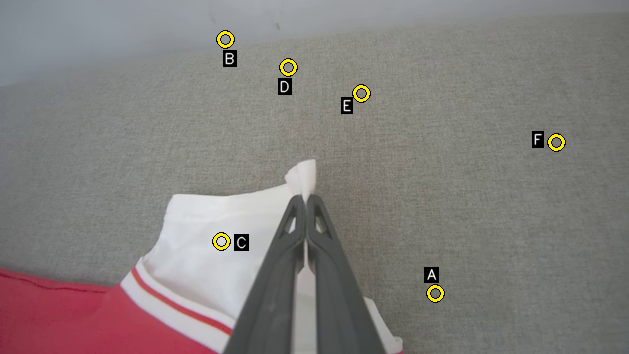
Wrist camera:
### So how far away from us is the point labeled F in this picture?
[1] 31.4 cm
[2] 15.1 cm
2

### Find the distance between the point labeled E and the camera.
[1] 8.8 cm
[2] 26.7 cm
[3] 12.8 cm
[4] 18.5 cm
4

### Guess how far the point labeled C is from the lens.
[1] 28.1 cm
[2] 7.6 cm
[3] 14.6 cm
3

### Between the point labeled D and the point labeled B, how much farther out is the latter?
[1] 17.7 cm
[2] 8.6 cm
1

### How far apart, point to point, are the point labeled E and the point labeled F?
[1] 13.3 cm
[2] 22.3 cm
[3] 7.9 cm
1

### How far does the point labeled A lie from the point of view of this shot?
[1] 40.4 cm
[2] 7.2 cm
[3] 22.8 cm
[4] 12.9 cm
4

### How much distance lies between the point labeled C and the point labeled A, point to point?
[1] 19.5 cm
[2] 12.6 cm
2

